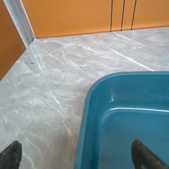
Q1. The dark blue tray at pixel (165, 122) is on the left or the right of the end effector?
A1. right

